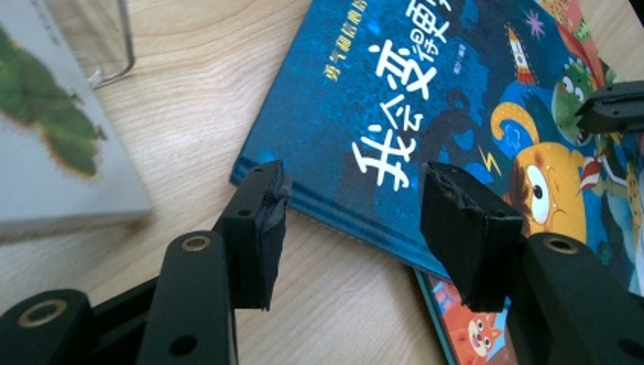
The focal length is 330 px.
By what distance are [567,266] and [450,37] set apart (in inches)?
6.68

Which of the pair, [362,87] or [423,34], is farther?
[423,34]

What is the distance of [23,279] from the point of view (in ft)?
0.392

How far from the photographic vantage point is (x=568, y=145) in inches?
8.77

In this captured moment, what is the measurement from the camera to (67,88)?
111 millimetres

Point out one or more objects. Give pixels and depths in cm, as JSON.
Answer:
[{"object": "blue cover", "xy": [426, 92], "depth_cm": 17.8}]

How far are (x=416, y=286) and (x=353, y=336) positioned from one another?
47 millimetres

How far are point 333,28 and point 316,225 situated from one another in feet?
0.323

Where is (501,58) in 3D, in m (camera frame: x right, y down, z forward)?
(0.116, -0.080, 0.211)

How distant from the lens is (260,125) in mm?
137

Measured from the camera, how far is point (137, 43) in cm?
15.1

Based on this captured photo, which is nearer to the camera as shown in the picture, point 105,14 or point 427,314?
point 105,14

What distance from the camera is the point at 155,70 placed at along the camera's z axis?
152 millimetres

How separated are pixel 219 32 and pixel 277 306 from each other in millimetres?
139

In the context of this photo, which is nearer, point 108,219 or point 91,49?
point 108,219

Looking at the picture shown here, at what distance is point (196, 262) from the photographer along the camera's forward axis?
0.066 metres

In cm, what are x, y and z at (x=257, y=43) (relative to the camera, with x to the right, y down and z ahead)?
(-3.4, -7.4, 17.6)

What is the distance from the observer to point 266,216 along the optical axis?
0.271ft
